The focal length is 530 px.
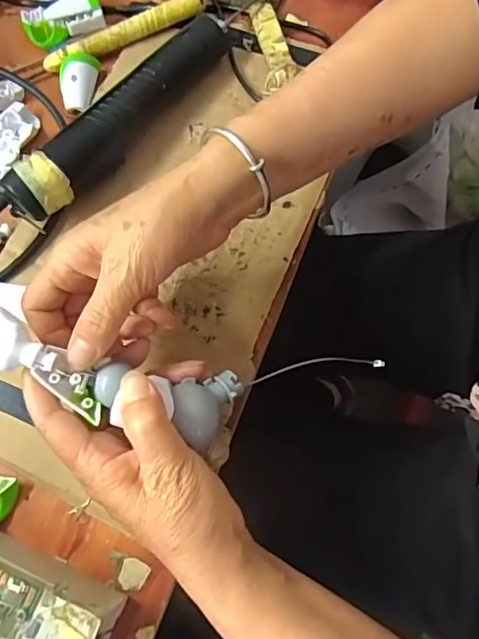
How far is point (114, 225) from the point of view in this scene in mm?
258

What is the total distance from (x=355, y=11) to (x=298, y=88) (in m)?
0.21

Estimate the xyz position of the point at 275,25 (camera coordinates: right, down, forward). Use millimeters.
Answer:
(28, -231, 404)

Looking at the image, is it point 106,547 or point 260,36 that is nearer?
point 106,547

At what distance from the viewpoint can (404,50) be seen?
0.27m

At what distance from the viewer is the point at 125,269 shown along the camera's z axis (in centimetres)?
25.5

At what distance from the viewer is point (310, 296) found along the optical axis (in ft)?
1.53

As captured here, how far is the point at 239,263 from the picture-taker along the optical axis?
0.36 metres

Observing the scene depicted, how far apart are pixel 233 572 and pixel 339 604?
2.60 inches

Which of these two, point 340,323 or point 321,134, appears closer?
point 321,134

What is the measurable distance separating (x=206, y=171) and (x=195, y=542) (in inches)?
7.06

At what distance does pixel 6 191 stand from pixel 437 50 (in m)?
0.27

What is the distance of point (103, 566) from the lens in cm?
32.3

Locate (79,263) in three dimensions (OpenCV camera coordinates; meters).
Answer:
(-0.082, -0.029, 0.268)

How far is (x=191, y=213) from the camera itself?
0.847ft

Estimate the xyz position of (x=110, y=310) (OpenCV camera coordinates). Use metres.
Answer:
(-0.064, -0.005, 0.261)

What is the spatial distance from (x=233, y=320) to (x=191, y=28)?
0.21 meters

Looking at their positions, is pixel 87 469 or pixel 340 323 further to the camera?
pixel 340 323

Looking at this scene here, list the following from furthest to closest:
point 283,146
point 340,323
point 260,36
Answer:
point 340,323 → point 260,36 → point 283,146

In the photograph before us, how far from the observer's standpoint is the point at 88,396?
284 mm

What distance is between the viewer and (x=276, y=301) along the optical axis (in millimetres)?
357

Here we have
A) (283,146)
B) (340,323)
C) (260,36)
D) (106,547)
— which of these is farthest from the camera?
(340,323)

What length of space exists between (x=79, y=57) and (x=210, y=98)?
0.11 metres
